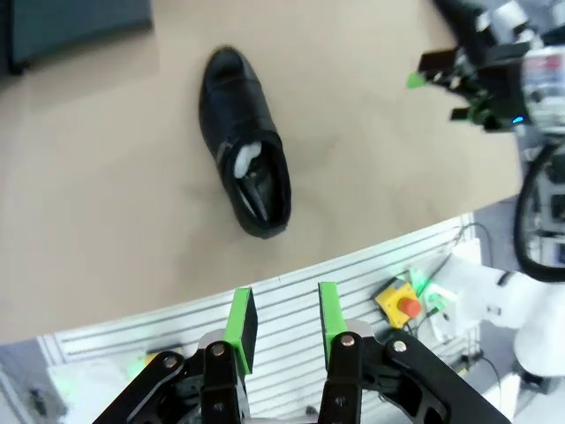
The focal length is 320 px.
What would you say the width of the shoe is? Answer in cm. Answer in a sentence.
The breadth of the shoe is about 8.6 centimeters.

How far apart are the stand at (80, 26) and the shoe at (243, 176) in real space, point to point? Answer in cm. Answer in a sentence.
The segment joining the stand and the shoe has a length of 31.5 centimeters.

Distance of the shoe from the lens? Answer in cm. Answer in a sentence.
From where the picture was taken, the shoe is about 38.6 centimeters away.

